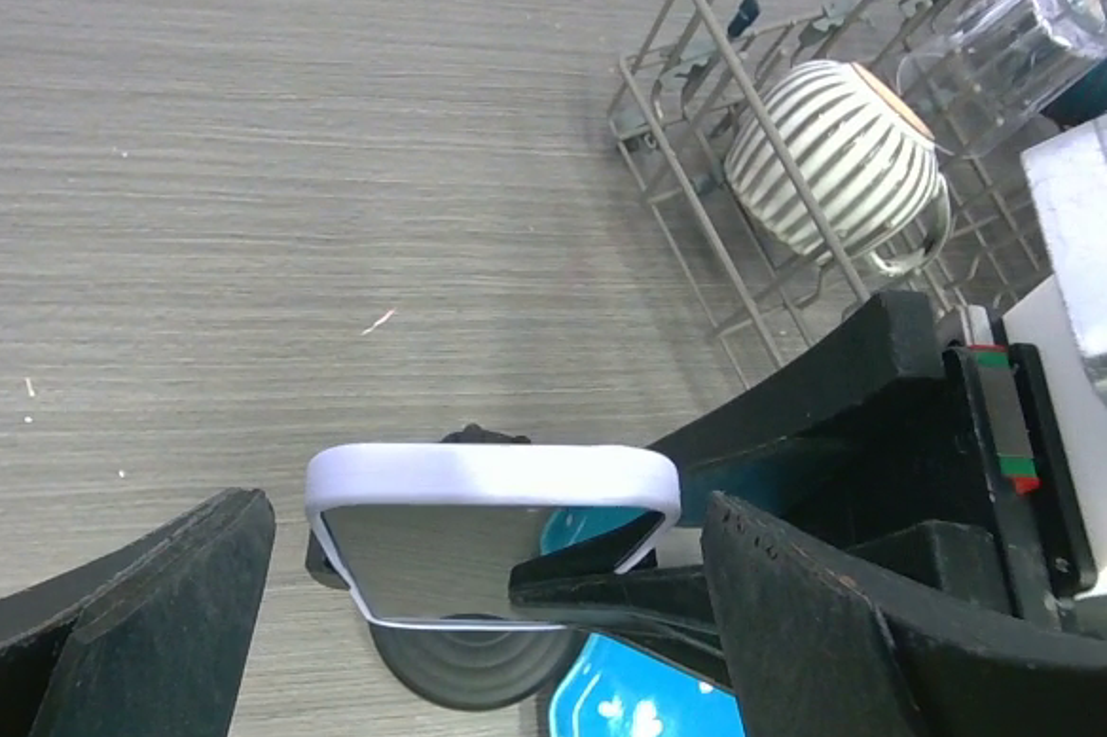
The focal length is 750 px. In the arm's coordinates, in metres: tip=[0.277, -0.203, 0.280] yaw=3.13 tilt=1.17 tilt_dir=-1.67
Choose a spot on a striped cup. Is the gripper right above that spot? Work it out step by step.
Striped cup: pixel (836, 156)
Where the gripper would land: (466, 532)
Gap right in the picture: about 0.203 m
Gap up in the picture: about 0.205 m
Picture right, in the arm's axes = (cos(yaw), sin(yaw)) = (cos(3.13), sin(3.13)) = (-1.000, 0.012)
Picture up, in the arm's axes = (-sin(yaw), cos(yaw)) = (-0.012, -1.000)
Move = gap right * picture right + gap up * picture up = 0.203 * (-1.000, 0.012) + 0.205 * (-0.012, -1.000) = (-0.205, -0.203) m
Target = tip + move = (0.277, -0.203) + (-0.205, -0.203) = (0.072, -0.406) m
Length of the move = sqrt((-0.205)^2 + (-0.203)^2) = 0.289 m
Lined up (within 0.02 m)? 0.289 >= 0.02, so no
